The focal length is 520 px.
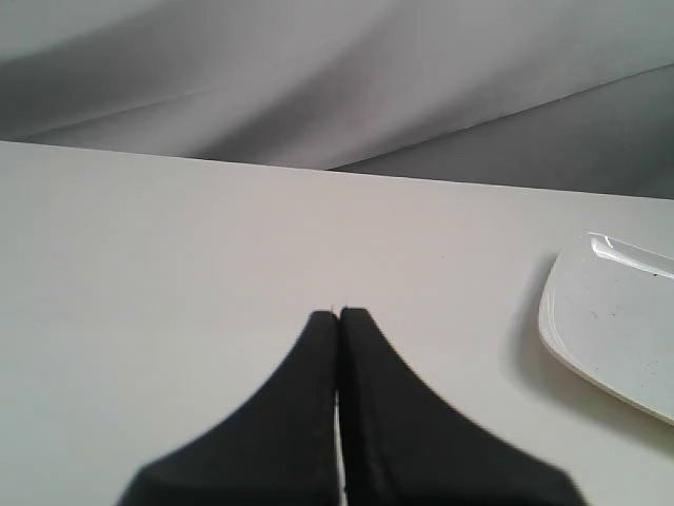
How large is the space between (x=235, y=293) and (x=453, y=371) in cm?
18.8

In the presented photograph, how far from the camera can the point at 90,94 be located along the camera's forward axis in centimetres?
64.9

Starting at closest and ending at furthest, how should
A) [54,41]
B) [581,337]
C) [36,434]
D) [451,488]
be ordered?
[451,488] < [36,434] < [581,337] < [54,41]

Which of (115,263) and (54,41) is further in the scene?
(54,41)

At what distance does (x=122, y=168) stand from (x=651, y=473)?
0.578 metres

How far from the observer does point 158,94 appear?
65.6 centimetres

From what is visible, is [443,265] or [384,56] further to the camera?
[384,56]

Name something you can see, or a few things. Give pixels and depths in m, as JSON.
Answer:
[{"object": "plate", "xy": [611, 322], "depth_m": 0.452}]

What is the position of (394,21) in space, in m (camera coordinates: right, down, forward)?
(0.073, -0.253, 0.634)

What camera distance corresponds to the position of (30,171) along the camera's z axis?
593mm

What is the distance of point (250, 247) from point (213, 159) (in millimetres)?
256

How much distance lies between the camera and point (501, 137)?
2.500ft

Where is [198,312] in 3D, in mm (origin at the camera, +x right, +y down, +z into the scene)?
(-109, 67, 417)

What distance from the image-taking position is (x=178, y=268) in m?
0.463

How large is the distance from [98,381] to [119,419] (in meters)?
0.037

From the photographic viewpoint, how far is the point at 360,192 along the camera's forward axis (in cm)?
62.5

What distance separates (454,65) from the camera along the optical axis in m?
0.677

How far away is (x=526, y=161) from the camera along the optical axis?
2.585 ft
